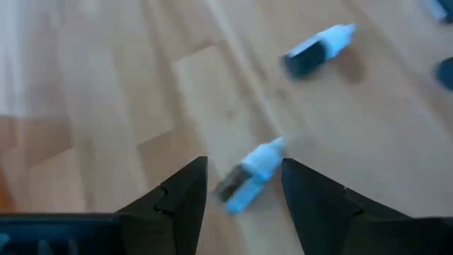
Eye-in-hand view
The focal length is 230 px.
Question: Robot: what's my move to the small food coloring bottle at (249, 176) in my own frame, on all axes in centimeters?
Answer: The move is 0.2 centimeters right, 1.3 centimeters down and 1.5 centimeters forward.

